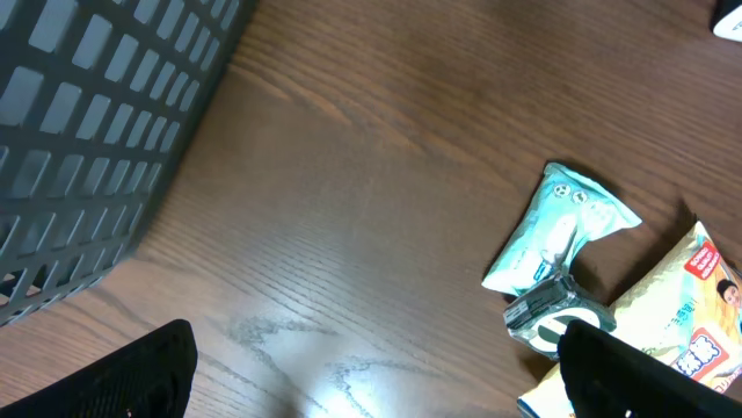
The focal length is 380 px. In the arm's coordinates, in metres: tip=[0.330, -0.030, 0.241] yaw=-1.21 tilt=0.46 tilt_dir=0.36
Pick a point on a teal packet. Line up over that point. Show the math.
Teal packet: at (575, 214)
Spot straight below the gripper: (372, 248)
Error right in the image ≈ 0.168 m
Error up in the image ≈ 0.034 m
Image right, in the arm's axes = (cos(yaw), sin(yaw)) = (cos(-1.21), sin(-1.21)) = (0.353, -0.936)
Image up, in the arm's axes = (-sin(yaw), cos(yaw)) = (0.936, 0.353)
Move = error right · image right + error up · image up = 0.168 · (0.353, -0.936) + 0.034 · (0.936, 0.353) = (0.091, -0.145) m
Target = tip + move = (0.330, -0.030) + (0.091, -0.145) = (0.421, -0.175) m
Length of the move = √(0.091² + (-0.145)²) = 0.171 m
Lined up before the move (within 0.02 m)? 0.171 ≥ 0.02, so no
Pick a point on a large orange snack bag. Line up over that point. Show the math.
Large orange snack bag: at (678, 309)
Spot straight below the gripper: (372, 248)
Error right in the image ≈ 0.238 m
Error up in the image ≈ -0.040 m
Image right, in the arm's axes = (cos(yaw), sin(yaw)) = (cos(-1.21), sin(-1.21)) = (0.353, -0.936)
Image up, in the arm's axes = (-sin(yaw), cos(yaw)) = (0.936, 0.353)
Move = error right · image right + error up · image up = 0.238 · (0.353, -0.936) + (-0.040) · (0.936, 0.353) = (0.047, -0.237) m
Target = tip + move = (0.330, -0.030) + (0.047, -0.237) = (0.377, -0.267) m
Length of the move = √(0.047² + (-0.237)²) = 0.242 m
Lined up before the move (within 0.02 m)? 0.242 ≥ 0.02, so no
